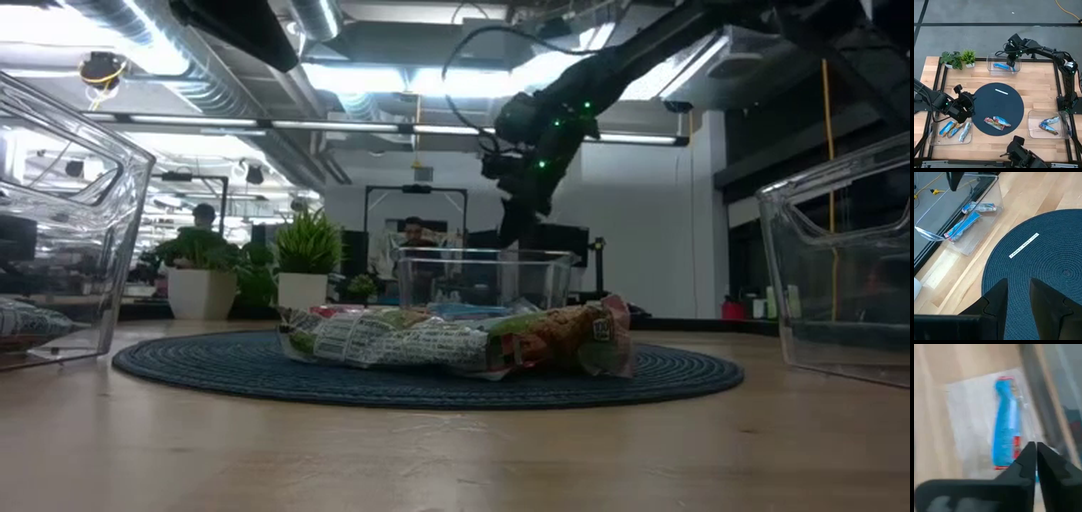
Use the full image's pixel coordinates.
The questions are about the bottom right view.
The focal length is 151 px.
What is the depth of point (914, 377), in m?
0.221
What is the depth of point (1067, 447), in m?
0.207
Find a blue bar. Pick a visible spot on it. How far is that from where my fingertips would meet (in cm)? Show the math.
Where the fingertips would meet: pixel (1034, 452), depth ~ 10.9 cm
Blue bar: pixel (1004, 435), depth ~ 19.5 cm
Ahead = object depth - fingertip depth = 19.5 - 10.9 = 8.6 cm
Right of the fingertips ~ -3.0 cm
Down from the fingertips ~ -0.8 cm
Total distance = sqrt(ahead**2 + right**2 + down**2) = sqrt(8.6**2 + (-3.0)**2 + (-0.8)**2) = 9.1 cm
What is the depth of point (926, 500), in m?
0.034
